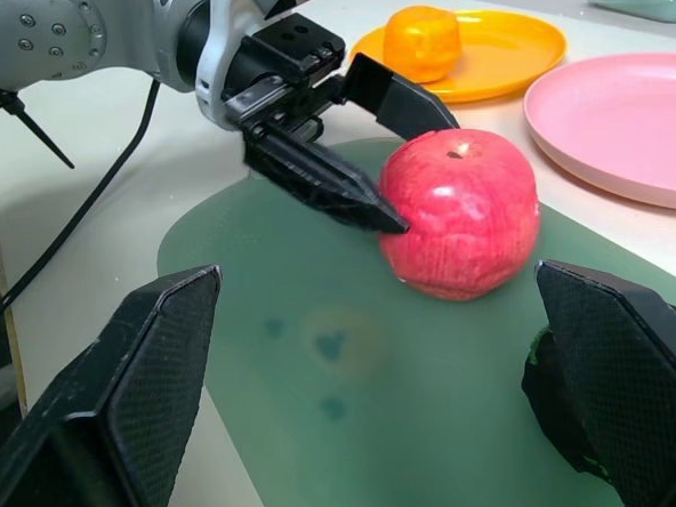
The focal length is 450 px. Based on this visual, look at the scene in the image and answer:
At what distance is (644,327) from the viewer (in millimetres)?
68

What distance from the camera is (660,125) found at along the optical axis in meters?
0.314

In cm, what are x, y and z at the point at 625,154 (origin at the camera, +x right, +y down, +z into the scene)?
(18.9, -6.5, 29.4)

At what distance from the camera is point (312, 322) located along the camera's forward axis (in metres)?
0.222

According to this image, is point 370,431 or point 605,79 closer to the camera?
point 370,431

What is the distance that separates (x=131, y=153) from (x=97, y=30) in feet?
0.556

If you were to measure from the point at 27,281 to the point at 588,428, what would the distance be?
0.305 m

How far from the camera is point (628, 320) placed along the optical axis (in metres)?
0.070

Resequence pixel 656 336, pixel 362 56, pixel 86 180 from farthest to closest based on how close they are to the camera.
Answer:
pixel 86 180 > pixel 362 56 > pixel 656 336

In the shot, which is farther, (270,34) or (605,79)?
(605,79)

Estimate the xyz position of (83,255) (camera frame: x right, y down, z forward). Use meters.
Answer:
(-0.164, 0.001, 0.289)

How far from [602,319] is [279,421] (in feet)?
0.474

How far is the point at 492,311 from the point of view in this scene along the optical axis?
0.704ft

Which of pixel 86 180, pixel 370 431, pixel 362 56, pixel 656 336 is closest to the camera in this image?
pixel 656 336

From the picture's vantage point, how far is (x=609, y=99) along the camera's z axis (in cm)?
34.7

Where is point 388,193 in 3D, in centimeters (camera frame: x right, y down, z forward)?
(2.2, -2.6, 19.6)

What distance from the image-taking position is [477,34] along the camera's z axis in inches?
18.68

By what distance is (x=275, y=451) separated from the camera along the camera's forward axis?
179 mm

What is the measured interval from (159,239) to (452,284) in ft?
0.624

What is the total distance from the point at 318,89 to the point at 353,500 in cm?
18.4

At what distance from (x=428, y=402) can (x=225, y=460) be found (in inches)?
3.37

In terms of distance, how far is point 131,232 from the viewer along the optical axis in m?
0.299

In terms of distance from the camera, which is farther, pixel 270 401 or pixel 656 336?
pixel 270 401
